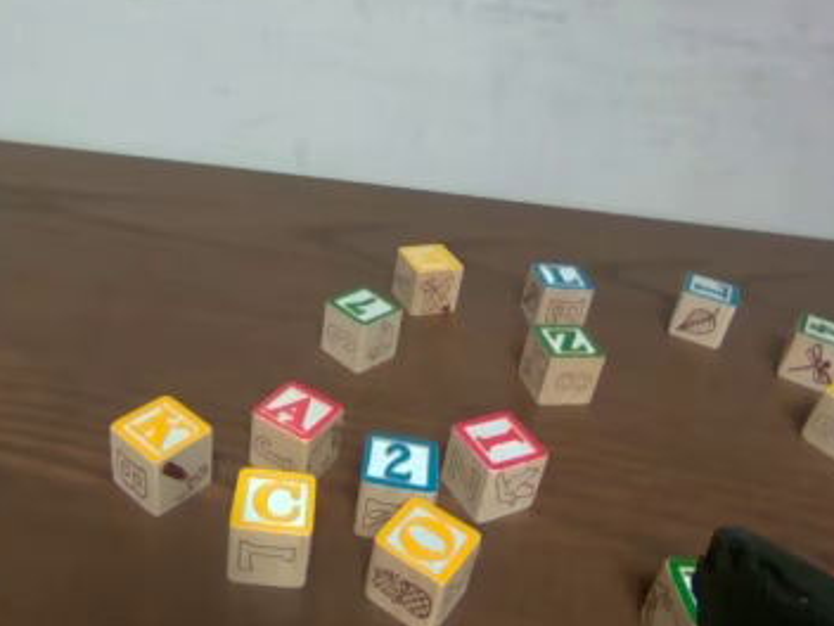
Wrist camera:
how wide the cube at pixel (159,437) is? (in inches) 1.7 inches.
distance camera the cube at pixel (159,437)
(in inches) 12.0 inches.
